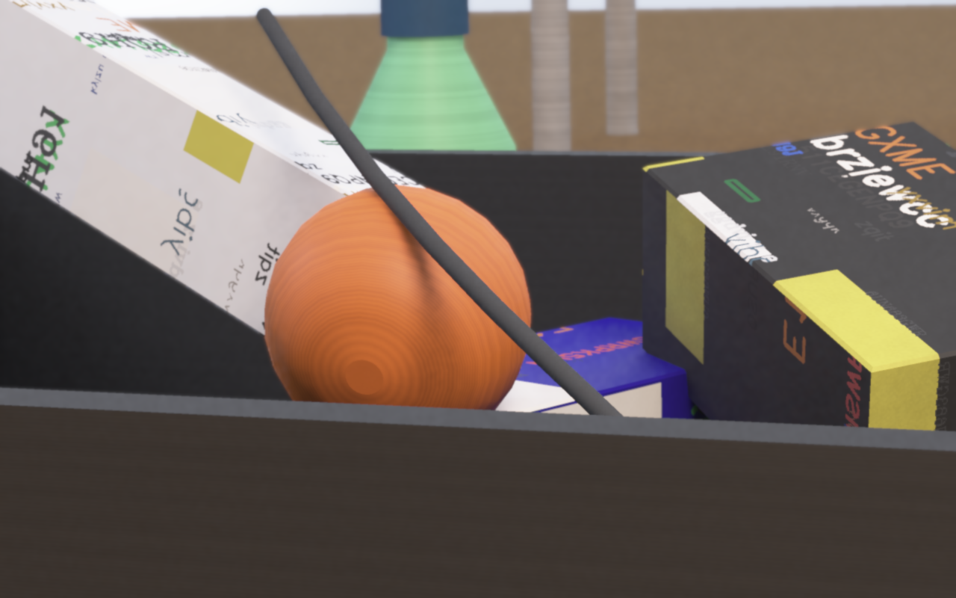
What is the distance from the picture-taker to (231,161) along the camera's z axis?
60.3 cm

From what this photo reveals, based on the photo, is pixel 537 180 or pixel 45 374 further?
pixel 45 374

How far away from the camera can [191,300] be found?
2.576 ft

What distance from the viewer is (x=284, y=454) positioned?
0.352m

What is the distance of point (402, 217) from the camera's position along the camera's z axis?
51.8cm

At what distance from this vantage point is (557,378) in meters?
0.462

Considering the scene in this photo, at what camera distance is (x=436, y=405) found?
0.524 meters

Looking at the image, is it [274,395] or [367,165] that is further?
[274,395]

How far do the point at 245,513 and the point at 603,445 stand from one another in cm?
5.8

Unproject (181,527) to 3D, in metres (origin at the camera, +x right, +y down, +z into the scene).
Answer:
(-0.046, 0.035, 0.360)

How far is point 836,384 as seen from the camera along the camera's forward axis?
1.689 ft

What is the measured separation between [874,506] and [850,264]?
0.224 metres

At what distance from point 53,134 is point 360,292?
0.158m

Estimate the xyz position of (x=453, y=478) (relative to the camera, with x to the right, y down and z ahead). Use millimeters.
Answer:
(-4, 26, 344)

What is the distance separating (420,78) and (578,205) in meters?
0.077

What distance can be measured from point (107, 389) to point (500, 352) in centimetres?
30.4

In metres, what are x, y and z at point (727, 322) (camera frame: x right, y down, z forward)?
(0.060, 0.006, 0.566)

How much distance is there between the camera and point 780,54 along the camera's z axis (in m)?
3.291

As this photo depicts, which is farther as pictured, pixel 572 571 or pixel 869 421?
pixel 869 421

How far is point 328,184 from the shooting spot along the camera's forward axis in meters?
0.586

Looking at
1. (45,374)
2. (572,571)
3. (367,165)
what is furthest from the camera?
(45,374)

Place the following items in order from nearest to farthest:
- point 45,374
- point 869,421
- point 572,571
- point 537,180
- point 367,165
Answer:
point 572,571 < point 869,421 < point 367,165 < point 537,180 < point 45,374
